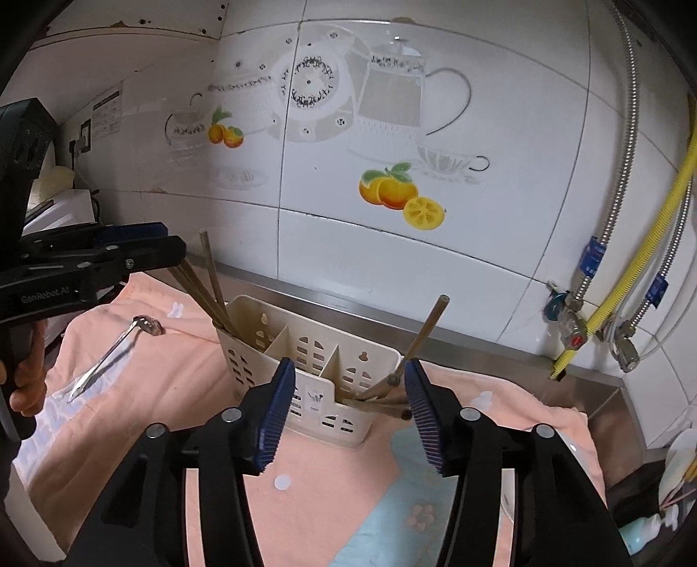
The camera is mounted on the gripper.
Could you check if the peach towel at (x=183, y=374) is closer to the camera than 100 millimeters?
No
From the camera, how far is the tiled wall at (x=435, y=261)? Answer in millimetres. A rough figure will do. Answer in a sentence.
Its depth is about 302 millimeters.
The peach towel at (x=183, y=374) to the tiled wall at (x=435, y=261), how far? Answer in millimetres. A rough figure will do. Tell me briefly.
Around 390 millimeters.
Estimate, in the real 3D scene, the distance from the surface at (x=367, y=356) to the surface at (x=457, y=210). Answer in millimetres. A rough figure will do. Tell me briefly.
Approximately 185 millimeters.
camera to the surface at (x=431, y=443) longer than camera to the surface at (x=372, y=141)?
No
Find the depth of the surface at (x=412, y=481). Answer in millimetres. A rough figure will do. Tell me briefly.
Somewhere near 272 millimeters.
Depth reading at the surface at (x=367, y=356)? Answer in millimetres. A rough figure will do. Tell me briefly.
Maybe 279 millimeters.
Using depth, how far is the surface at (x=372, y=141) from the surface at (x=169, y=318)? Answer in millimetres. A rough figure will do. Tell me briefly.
Roughly 436 millimeters.
